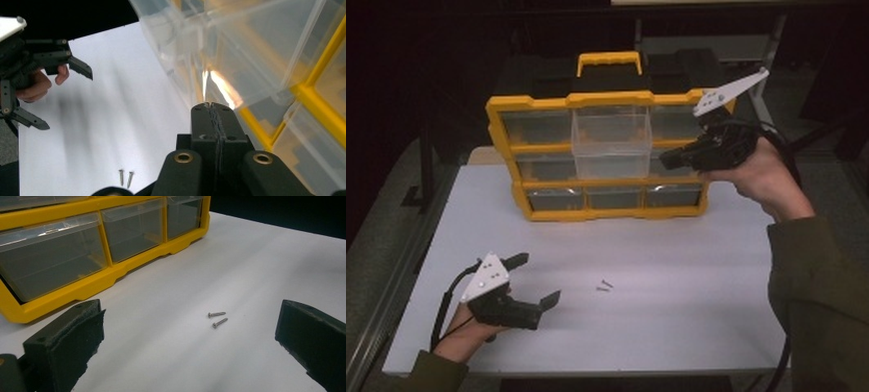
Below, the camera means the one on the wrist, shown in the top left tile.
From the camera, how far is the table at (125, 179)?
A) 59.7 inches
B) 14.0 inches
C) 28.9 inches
B) 14.0 inches
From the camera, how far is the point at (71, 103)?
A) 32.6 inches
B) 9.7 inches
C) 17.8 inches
C) 17.8 inches
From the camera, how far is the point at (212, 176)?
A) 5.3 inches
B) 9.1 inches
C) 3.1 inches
C) 3.1 inches
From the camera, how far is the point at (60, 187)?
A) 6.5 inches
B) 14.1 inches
B) 14.1 inches
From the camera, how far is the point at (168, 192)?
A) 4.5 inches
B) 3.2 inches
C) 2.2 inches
C) 2.2 inches
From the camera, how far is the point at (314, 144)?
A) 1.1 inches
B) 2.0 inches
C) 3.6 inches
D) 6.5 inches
D) 6.5 inches
